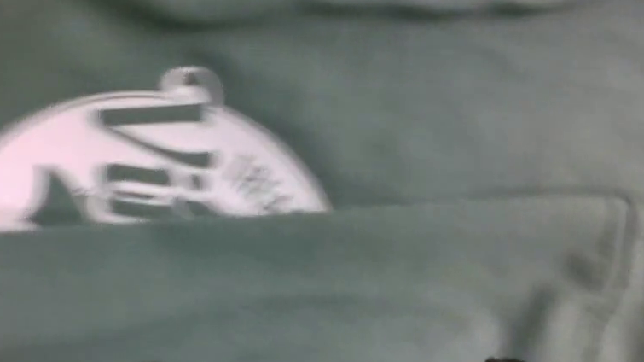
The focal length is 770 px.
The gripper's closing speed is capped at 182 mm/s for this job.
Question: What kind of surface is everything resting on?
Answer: Everything is on greyish-green fabric with a stitched seam.

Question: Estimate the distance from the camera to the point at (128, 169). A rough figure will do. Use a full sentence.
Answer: The depth of the point at (128, 169) is 0.15 meters.

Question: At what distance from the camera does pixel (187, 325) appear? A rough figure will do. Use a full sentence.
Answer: In camera coordinates, pixel (187, 325) has a depth of 0.16 meters.

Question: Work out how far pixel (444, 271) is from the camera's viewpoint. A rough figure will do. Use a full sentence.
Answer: The photo places pixel (444, 271) at a depth of 0.16 meters.

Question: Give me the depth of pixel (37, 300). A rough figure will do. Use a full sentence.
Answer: From the lens, pixel (37, 300) is about 0.15 meters away.

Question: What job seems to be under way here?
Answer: It looks like a flat white cut-out piece is being put into or taken out of a fabric pocket.

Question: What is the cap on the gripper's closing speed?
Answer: The closing speed is capped at 182 mm/s.

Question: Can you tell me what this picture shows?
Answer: A blurry close-up shows a flat, round white piece with cut-out shapes and a small loop on top, partly tucked behind an edge of greyish-green fabric.

